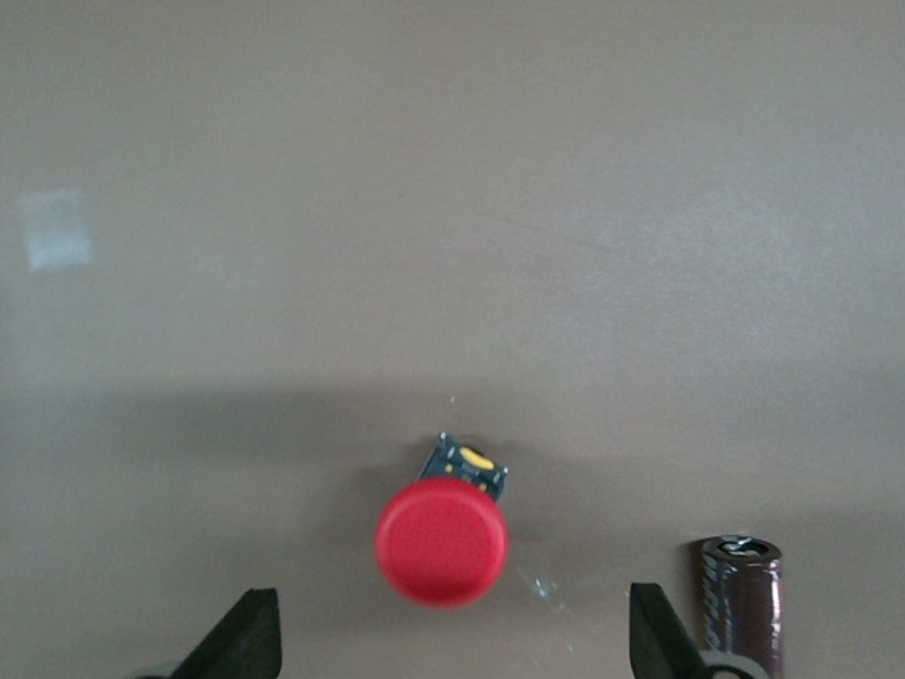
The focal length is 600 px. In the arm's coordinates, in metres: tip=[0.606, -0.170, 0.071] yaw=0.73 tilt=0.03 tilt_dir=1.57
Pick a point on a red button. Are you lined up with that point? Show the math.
Red button: pixel (440, 540)
Spot straight below the gripper: (459, 577)
Error right in the picture ≈ -0.006 m
Error up in the picture ≈ 0.012 m
Picture right, in the arm's axes = (cos(yaw), sin(yaw)) = (cos(0.73), sin(0.73)) = (0.745, 0.667)
Picture up, in the arm's axes = (-sin(yaw), cos(yaw)) = (-0.667, 0.745)
Move = error right × picture right + error up × picture up = -0.006 × (0.745, 0.667) + 0.012 × (-0.667, 0.745) = (-0.012, 0.005) m
Target = tip + move = (0.606, -0.170) + (-0.012, 0.005) = (0.594, -0.165) m
Length of the move = √((-0.012)² + 0.005²) = 0.013 m
Lined up (within 0.02 m)? 0.013 < 0.02, so yes
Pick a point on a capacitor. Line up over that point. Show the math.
Capacitor: pixel (741, 598)
Spot straight below the gripper: (459, 577)
Error right in the picture ≈ 0.109 m
Error up in the picture ≈ -0.033 m
Picture right, in the arm's axes = (cos(yaw), sin(yaw)) = (cos(0.73), sin(0.73)) = (0.745, 0.667)
Picture up, in the arm's axes = (-sin(yaw), cos(yaw)) = (-0.667, 0.745)
Move = error right × picture right + error up × picture up = 0.109 × (0.745, 0.667) + (-0.033) × (-0.667, 0.745) = (0.103, 0.048) m
Target = tip + move = (0.606, -0.170) + (0.103, 0.048) = (0.709, -0.122) m
Length of the move = √(0.103² + 0.048²) = 0.114 m
Lined up to begin with (within 0.02 m)? 0.114 ≥ 0.02, so no
